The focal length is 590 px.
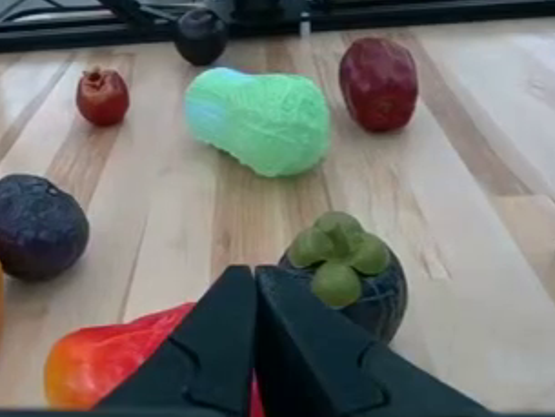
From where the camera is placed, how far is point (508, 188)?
406 mm

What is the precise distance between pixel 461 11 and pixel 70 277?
582 millimetres

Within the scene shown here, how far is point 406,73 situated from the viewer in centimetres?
45.5

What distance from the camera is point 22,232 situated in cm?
29.6

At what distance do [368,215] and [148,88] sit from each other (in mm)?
294

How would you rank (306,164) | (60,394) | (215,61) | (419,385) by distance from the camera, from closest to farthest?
(419,385), (60,394), (306,164), (215,61)

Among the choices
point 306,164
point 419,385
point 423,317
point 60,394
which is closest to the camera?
point 419,385

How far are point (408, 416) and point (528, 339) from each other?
0.259m

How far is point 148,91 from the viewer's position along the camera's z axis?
22.36 inches

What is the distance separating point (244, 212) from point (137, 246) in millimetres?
74

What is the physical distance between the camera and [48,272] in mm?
312

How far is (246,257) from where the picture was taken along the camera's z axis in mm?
346

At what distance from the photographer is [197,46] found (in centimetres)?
60.0

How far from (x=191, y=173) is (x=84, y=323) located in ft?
0.524

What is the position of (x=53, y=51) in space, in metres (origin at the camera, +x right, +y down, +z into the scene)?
(-0.276, -0.193, 0.690)

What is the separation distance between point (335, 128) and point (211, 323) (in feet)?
1.368

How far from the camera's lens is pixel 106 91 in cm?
47.9

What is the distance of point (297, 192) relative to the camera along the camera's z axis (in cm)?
40.5

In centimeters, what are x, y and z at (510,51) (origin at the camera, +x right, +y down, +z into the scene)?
(23.1, -15.8, 62.2)

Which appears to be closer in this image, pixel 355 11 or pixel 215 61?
pixel 215 61

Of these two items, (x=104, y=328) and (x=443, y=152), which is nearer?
(x=104, y=328)

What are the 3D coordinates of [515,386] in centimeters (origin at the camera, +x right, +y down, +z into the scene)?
(10.1, 7.6, 27.1)

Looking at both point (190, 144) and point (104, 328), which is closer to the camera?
point (104, 328)
